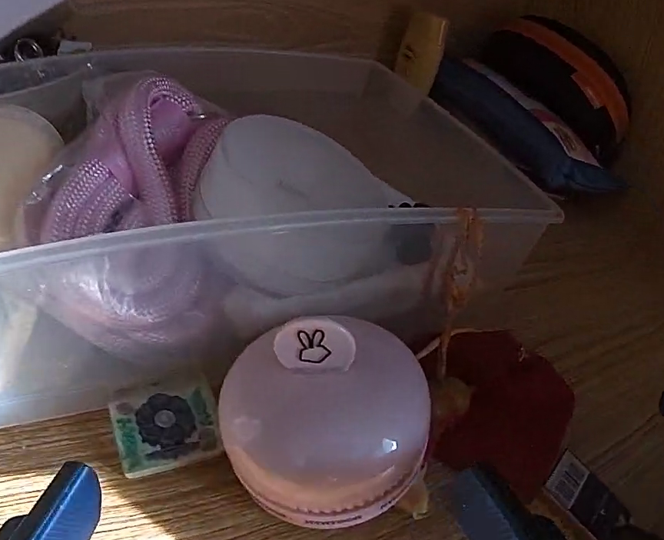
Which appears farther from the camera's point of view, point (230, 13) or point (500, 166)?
point (230, 13)

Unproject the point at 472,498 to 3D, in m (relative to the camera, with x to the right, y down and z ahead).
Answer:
(0.033, 0.050, 0.095)

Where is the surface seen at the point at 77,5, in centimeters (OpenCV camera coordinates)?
(-17.1, -19.8, 26.5)

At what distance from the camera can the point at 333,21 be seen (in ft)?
1.216

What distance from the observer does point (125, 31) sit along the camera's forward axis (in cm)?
29.8

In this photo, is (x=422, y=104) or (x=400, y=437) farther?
(x=422, y=104)

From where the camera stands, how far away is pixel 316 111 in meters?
0.277

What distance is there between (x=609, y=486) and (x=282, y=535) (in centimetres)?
15.1

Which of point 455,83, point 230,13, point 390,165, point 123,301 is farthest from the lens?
point 455,83

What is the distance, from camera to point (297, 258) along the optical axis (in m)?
0.128

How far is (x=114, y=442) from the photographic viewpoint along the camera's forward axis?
136mm

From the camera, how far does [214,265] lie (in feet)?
0.377

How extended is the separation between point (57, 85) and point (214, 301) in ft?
0.516

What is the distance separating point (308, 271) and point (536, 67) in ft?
1.123

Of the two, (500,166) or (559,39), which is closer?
(500,166)

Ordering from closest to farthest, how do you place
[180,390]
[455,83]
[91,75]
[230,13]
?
1. [180,390]
2. [91,75]
3. [230,13]
4. [455,83]

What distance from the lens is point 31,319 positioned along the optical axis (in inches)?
3.84

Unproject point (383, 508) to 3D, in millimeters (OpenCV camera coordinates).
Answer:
(16, 66, 120)

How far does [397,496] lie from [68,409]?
107mm

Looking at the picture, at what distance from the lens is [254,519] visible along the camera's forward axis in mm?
130

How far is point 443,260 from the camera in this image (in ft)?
0.527

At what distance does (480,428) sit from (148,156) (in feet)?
0.503

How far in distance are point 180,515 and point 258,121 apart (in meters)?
0.134
